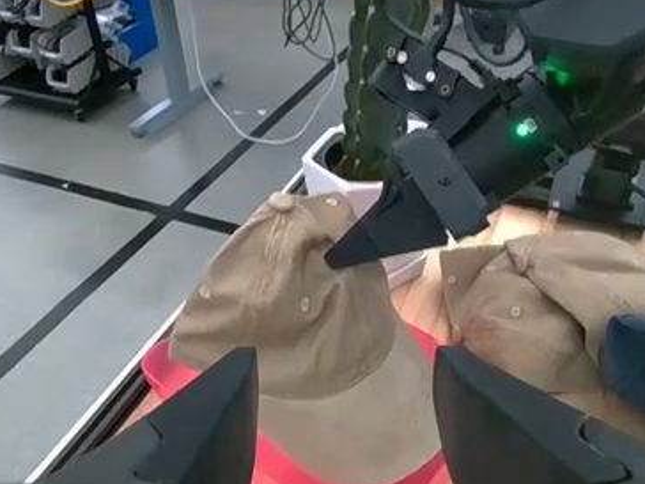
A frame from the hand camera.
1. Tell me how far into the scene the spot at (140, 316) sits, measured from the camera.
196 cm
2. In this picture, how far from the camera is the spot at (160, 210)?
249 cm
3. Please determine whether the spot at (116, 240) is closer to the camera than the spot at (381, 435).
no
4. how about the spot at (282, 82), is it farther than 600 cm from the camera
no
